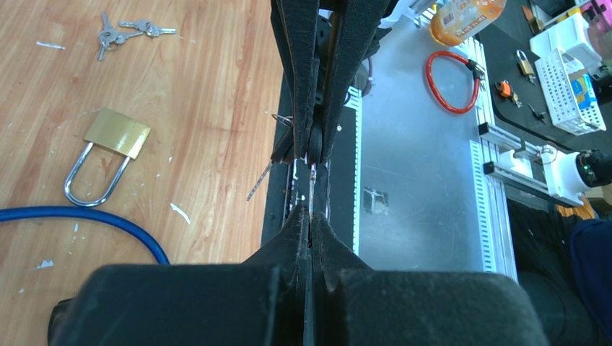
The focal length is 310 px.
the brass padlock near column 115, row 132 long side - 11.4 cm
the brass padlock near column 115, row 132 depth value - 36.2 cm
